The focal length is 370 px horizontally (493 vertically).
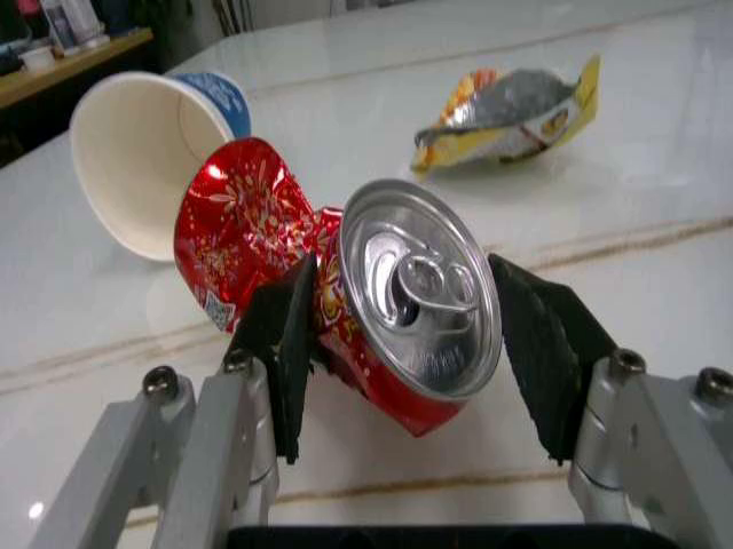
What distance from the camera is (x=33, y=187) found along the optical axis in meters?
0.367

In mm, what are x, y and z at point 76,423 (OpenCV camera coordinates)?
(-126, 49, 159)

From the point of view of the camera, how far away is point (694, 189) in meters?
0.190

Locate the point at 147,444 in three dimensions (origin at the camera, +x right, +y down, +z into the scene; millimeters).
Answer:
(-42, 24, 71)

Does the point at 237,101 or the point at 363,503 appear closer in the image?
the point at 363,503

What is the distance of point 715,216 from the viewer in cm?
17.5

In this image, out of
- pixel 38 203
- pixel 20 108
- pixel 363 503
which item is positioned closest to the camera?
pixel 363 503

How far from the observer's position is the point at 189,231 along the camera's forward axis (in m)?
0.143

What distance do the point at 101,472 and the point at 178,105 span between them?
18.9cm

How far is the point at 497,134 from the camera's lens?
20.8 centimetres

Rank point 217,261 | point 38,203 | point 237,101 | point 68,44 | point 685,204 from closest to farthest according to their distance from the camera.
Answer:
point 217,261
point 685,204
point 237,101
point 38,203
point 68,44

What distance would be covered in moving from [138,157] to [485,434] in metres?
0.227

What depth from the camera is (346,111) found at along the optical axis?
353 mm

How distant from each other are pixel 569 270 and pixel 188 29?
2.989m

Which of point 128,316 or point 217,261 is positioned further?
point 128,316

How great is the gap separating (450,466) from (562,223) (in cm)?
12.2

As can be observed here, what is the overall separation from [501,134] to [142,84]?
0.200 metres

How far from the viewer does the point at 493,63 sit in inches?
14.72

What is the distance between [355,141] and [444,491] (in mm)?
233

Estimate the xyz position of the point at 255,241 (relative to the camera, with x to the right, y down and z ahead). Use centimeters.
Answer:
(-4.4, -1.0, 15.0)

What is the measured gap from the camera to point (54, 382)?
0.587 ft

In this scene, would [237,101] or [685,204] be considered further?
[237,101]

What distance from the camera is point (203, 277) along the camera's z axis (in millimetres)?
150
